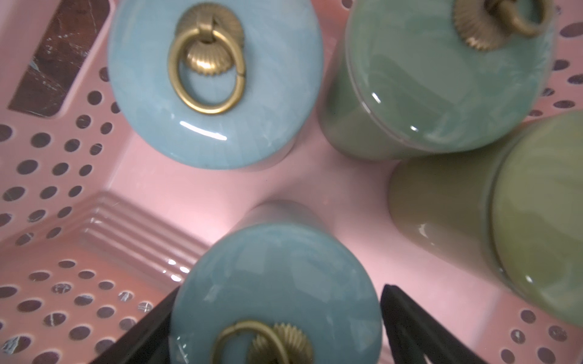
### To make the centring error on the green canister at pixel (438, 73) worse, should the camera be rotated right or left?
left

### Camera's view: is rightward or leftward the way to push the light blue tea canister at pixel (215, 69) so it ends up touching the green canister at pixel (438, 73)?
rightward

